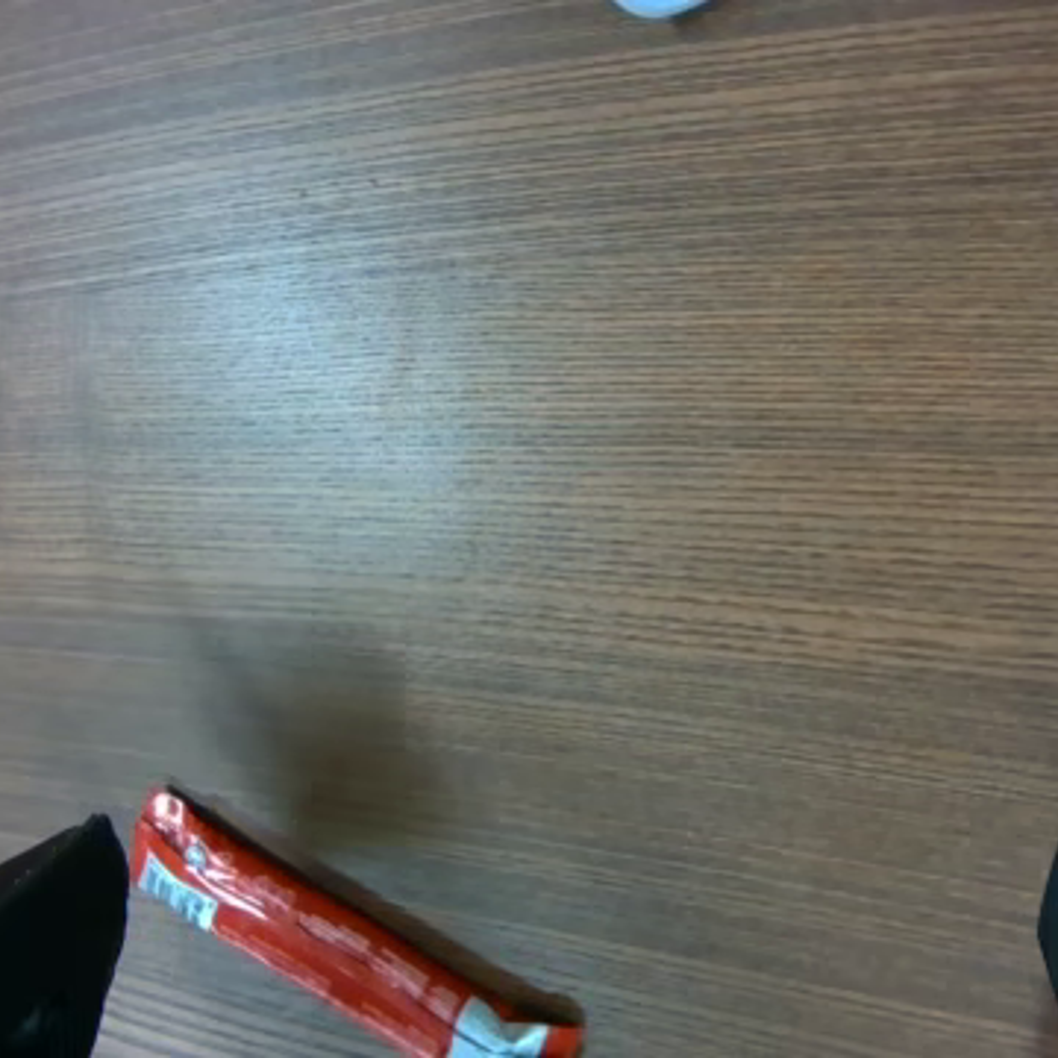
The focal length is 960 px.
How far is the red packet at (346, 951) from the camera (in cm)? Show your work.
True size ≈ 2.8 cm
Opposite edges: (320, 997), (368, 916)
Apparent size = √((368 - 320)² + (997 - 916)²) = 94 px
Depth = focal length · true size / apparent size = 960 · 2.8 / 94 = 28.6 cm
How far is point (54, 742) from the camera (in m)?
0.315
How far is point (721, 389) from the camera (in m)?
0.240
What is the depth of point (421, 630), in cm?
26.9
